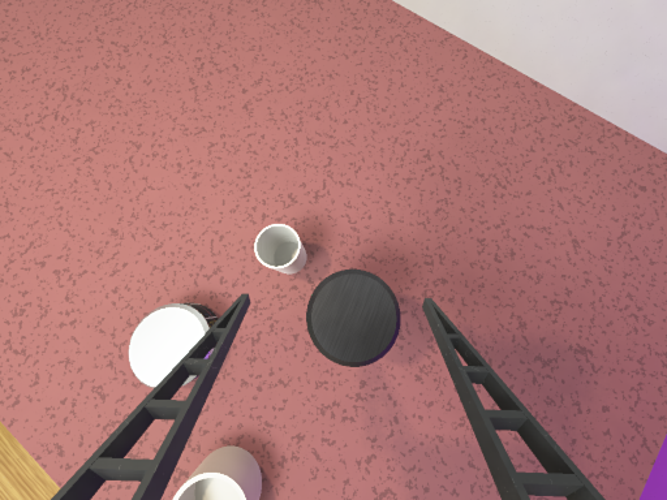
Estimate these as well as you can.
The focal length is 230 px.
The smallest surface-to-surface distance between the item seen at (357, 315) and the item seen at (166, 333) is 11.2 cm.
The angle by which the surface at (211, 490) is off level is 0°.
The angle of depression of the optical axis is 78°.
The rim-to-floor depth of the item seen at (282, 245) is 6.3 cm.
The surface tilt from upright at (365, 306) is 90°.
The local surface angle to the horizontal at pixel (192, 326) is 1°.
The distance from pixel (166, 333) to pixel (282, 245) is 15.1 cm.
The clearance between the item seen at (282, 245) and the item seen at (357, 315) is 3.7 cm.
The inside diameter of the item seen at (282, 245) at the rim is 4.1 cm.
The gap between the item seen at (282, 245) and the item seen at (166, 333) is 8.7 cm.
